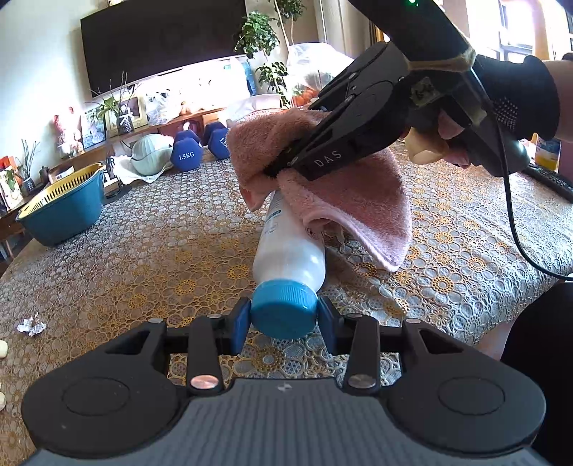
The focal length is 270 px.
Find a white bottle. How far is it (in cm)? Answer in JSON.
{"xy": [289, 271], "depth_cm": 14.5}
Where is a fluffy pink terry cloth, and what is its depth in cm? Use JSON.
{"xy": [362, 196], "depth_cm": 19.4}
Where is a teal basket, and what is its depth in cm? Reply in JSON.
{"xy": [70, 204], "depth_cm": 29.9}
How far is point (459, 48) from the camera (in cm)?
8.2
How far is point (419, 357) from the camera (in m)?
0.065
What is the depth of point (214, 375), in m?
0.063
